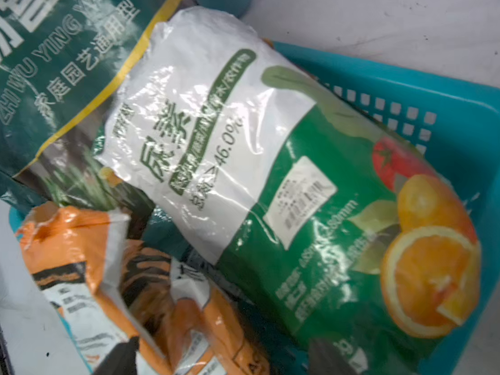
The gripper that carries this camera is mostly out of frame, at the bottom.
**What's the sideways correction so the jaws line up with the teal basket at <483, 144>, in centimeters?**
right: 15.0 cm

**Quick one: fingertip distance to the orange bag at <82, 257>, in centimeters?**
about 6.2 cm

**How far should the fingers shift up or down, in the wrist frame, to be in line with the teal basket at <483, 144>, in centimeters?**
up: 2.9 cm

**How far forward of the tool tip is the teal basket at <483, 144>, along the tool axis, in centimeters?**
about 10.2 cm

